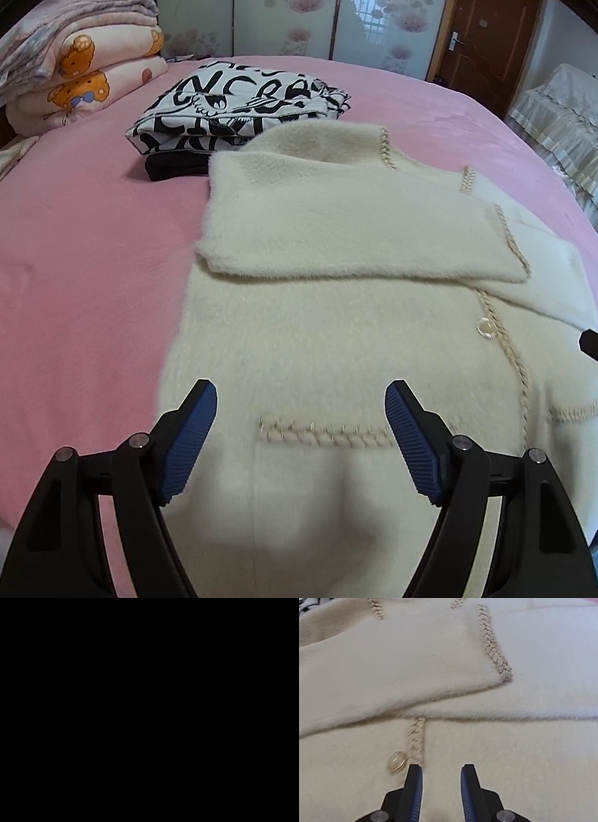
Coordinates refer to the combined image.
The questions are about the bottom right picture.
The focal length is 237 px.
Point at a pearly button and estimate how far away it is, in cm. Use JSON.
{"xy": [396, 762], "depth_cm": 20.8}
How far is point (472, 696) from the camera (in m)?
0.241
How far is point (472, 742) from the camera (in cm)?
21.3
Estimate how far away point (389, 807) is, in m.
0.084
